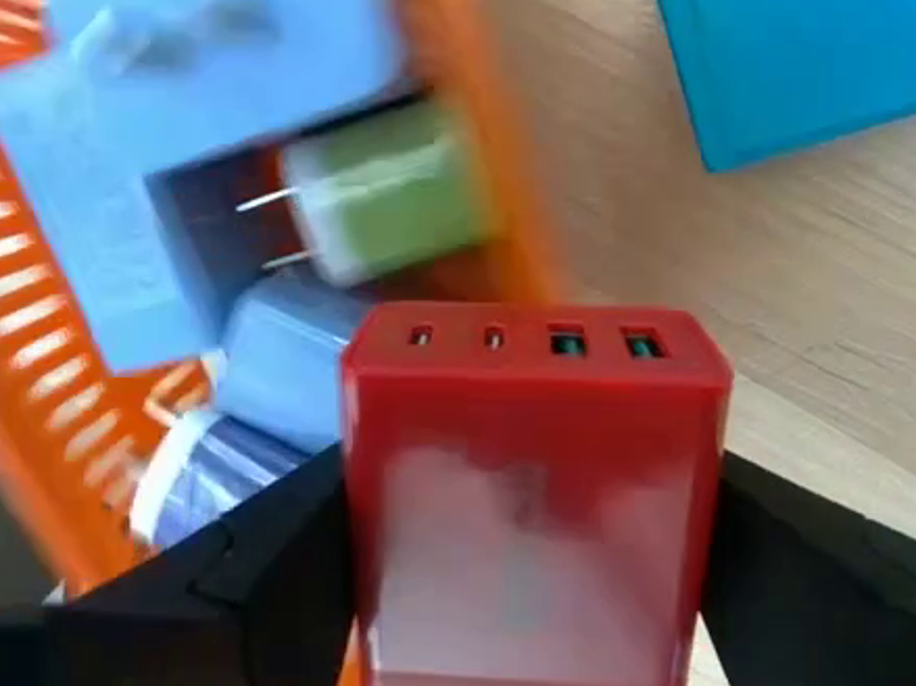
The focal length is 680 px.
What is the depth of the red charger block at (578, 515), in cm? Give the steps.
True span ≈ 4.3 cm
Endpoints: (353, 515), (712, 515)
Apparent span = 712 - 353 = 359 px
Depth = focal length × true span / apparent span = 680 × 4.3 / 359 = 8.1 cm
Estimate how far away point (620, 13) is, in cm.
12.5
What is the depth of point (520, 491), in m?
0.080
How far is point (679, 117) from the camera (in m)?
0.129
